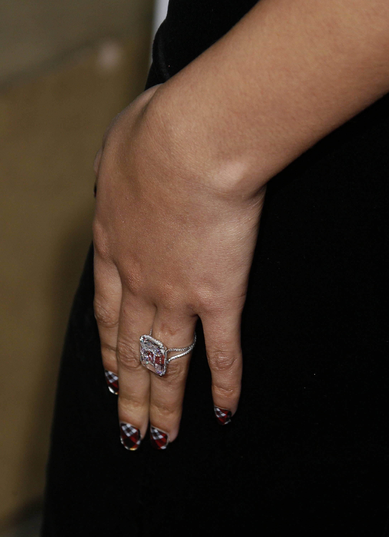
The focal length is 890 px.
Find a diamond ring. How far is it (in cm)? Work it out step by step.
Location: (159, 353)
Endpoints: (140, 354), (189, 352)
Apparent size = √((189 − 140)² + (354 − 352)²) = 49 px
Physical size ≈ 2.3 cm
Distance from the camera = focal length × physical size / apparent size = 890 × 2.3 / 49 = 41.8 cm
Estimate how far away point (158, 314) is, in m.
0.400
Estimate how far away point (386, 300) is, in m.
0.398
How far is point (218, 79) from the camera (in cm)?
35.1
